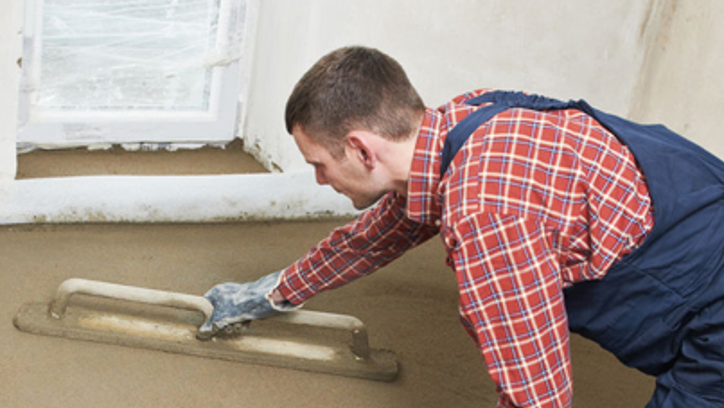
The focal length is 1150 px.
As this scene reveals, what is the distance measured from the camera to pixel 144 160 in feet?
11.9

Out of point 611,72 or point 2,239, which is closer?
point 2,239

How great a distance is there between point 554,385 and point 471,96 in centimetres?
56

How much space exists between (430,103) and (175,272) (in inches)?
41.2

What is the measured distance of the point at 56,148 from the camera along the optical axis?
3565mm

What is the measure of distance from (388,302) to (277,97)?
2.88 ft

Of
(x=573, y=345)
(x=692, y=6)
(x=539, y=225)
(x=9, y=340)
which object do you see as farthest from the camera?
(x=692, y=6)

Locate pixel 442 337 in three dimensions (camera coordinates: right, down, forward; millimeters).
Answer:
(208, 347, 2994)

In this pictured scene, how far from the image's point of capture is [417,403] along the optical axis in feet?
8.62

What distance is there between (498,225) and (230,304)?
0.93 metres

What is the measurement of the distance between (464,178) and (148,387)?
0.96 m

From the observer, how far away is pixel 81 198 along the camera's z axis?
131 inches

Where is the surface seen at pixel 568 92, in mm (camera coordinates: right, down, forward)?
(664, -354, 3848)

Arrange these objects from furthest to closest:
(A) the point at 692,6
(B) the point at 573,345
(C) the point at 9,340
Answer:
(A) the point at 692,6, (B) the point at 573,345, (C) the point at 9,340

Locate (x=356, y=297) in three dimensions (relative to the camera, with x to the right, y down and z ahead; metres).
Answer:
(-0.02, 0.26, 3.15)

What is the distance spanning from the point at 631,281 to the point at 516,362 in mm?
285

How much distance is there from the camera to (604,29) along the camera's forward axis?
381cm

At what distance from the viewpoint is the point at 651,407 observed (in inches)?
83.9

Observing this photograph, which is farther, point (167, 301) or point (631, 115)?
point (631, 115)

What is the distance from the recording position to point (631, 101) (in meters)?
3.96

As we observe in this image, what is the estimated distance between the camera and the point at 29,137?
3.50m

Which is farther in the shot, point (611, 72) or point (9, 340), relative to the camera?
point (611, 72)

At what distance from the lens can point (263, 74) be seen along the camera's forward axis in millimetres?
3767
